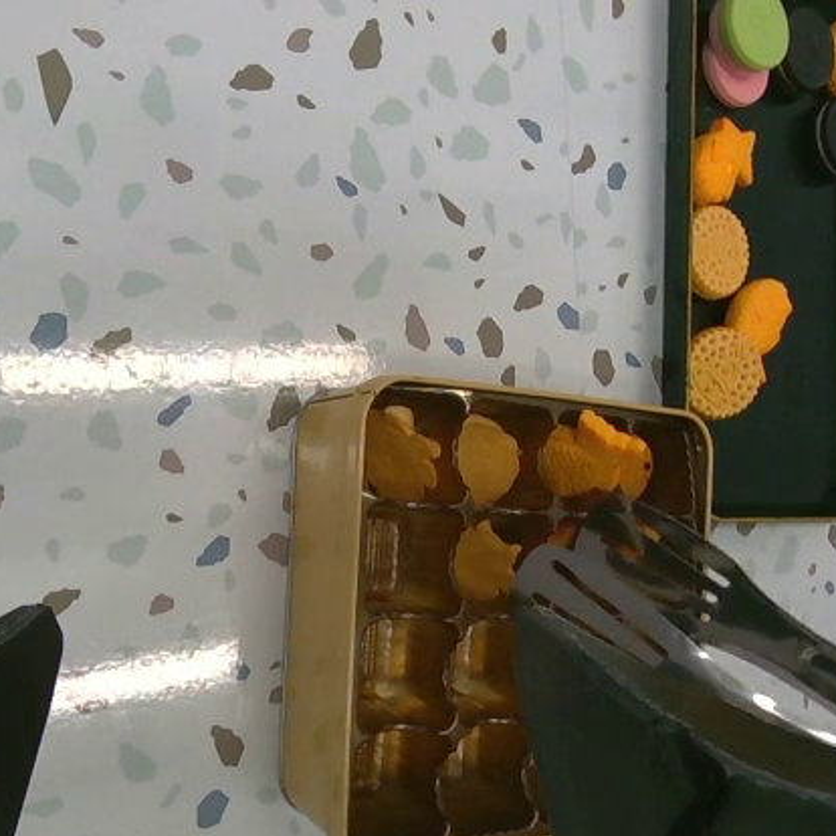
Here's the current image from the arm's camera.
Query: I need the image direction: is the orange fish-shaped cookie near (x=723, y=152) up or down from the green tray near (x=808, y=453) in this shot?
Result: up
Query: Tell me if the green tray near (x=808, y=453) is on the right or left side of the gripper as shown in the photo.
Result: right
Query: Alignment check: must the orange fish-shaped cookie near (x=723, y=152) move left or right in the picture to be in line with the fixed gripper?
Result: left
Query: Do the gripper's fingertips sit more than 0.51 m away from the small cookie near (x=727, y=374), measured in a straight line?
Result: no
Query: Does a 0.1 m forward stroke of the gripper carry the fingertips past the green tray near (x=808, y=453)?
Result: no
